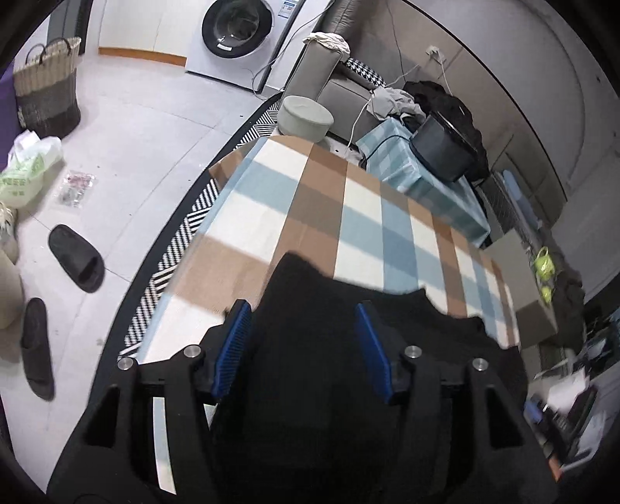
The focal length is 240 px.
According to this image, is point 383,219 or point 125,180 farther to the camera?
point 125,180

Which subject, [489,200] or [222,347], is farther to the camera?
[489,200]

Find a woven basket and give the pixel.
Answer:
(46, 89)

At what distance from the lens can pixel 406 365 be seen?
70 mm

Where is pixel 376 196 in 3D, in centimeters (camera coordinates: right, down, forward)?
(13.4, -8.6, 41.3)

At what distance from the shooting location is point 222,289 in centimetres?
21.1

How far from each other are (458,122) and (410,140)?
77.0cm

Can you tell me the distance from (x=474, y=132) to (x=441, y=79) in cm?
98.3

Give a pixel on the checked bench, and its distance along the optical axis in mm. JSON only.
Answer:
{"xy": [310, 202], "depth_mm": 327}

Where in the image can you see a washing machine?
(236, 35)

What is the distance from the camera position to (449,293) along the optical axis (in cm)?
36.5

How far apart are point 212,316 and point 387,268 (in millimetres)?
240

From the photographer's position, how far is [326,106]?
133.0 centimetres

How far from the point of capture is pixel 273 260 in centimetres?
25.3

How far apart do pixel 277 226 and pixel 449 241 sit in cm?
39.9

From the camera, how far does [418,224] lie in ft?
1.41

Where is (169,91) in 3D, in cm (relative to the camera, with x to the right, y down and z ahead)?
(-91.0, -104.9, 120.2)

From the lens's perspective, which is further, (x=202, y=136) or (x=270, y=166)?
(x=202, y=136)

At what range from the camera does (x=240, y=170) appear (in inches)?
11.95

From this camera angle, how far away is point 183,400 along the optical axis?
52mm

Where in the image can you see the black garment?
[348,330]
